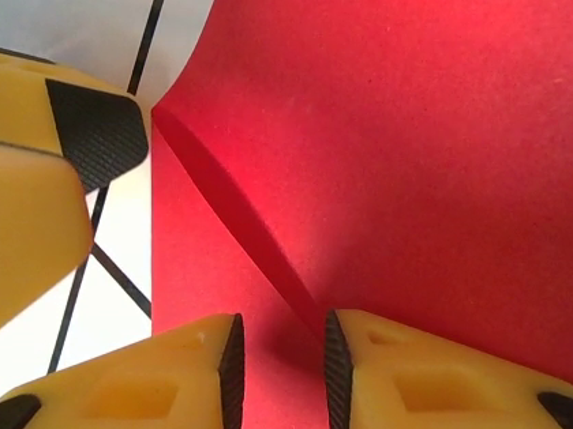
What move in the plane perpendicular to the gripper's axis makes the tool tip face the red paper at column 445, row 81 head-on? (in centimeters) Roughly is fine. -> You'd go 2cm to the right and 4cm up.
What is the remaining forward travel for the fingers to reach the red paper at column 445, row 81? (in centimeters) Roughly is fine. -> The red paper at column 445, row 81 is 1cm ahead.
